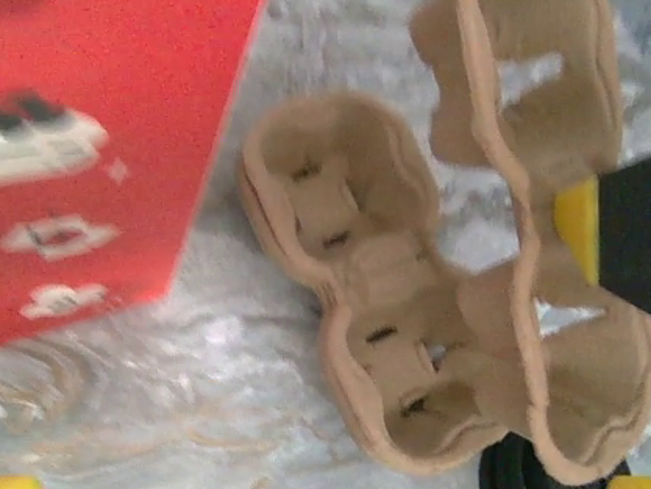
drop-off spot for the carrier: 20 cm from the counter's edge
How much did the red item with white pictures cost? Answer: I can't tell from the photo.
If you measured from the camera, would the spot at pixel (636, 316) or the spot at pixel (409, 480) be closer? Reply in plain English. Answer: Looking at the spot at pixel (636, 316) and the spot at pixel (409, 480), the camera sits closer to the spot at pixel (636, 316).
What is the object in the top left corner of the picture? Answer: It is a red, flat-sided item, perhaps a box or bag, with white pictures printed on it.
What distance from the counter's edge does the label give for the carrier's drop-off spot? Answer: The label gives 20 cm from the counter's edge.
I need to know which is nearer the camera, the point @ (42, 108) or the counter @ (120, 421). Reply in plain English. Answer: Between the point @ (42, 108) and the counter @ (120, 421), the one that comes first in depth is the point @ (42, 108).
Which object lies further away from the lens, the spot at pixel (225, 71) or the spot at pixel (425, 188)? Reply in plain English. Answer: Between the spot at pixel (225, 71) and the spot at pixel (425, 188), the one lying at greater depth is the spot at pixel (425, 188).
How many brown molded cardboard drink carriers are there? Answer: There are two brown molded cardboard drink carriers.
